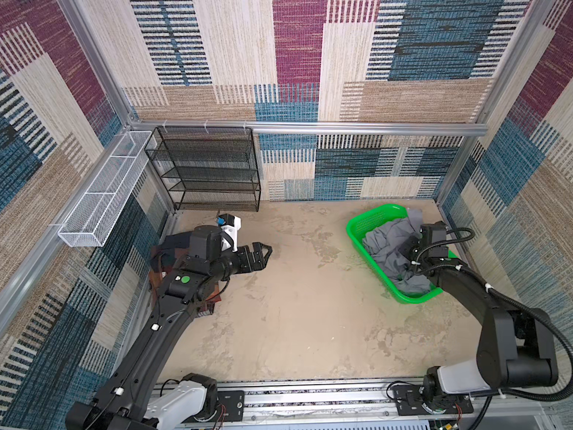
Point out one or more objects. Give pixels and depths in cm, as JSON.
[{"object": "black wire shelf rack", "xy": [226, 177], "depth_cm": 116.8}]
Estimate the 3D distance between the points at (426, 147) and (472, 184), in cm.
22.0
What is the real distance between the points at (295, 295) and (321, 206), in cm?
44.1
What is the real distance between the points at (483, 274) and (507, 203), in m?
0.27
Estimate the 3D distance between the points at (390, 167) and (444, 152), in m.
0.21
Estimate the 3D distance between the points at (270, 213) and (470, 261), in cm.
81.4
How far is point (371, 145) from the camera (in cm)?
107.2
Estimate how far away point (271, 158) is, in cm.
110.8
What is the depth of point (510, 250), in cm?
87.5
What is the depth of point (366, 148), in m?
1.08
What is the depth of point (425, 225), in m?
0.73
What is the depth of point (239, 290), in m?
0.97
